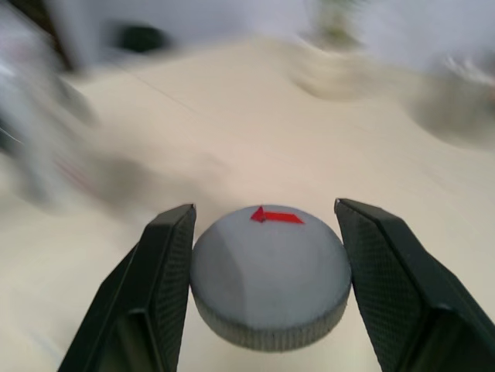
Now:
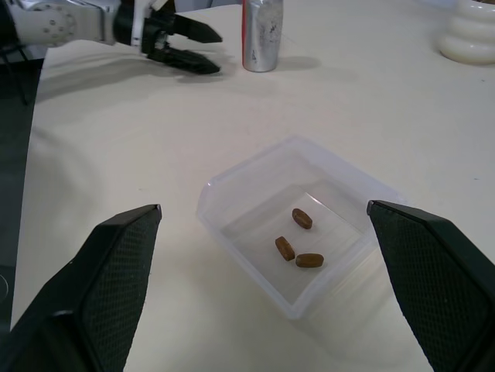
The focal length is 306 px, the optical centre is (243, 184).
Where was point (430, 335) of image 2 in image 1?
on the gripper
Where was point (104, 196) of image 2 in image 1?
out of view
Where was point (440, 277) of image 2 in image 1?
on the gripper
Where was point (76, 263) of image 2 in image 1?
on the gripper
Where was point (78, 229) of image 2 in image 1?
out of view
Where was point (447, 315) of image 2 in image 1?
on the gripper
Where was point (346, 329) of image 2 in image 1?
out of view
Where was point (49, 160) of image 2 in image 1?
out of view
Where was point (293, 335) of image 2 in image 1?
out of view
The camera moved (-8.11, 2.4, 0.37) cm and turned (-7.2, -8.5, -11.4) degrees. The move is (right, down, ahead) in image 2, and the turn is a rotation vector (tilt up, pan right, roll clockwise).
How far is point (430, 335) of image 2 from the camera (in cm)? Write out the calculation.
In image 1: it moves with the camera, so can't triangulate
Estimated depth ~ 7.0 cm
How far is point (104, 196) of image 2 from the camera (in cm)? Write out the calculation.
In image 1: out of view, so can't triangulate
Estimated depth ~ 27.7 cm
